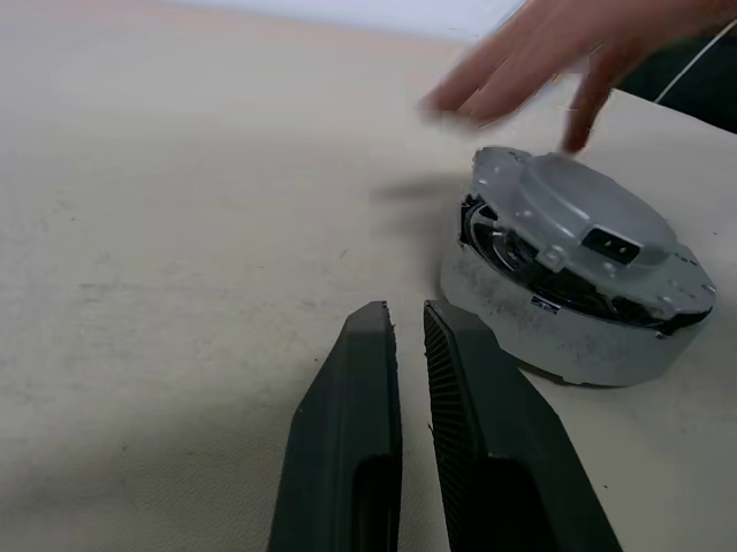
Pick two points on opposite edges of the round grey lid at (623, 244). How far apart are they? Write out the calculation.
Physical span ≈ 8.9 cm
Edges: (475, 170), (712, 289)
Apparent span = √((712 − 475)² + (289 − 170)²) = 265 px
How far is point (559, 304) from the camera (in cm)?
13.5
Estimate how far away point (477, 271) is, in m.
0.15
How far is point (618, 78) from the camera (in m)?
0.20
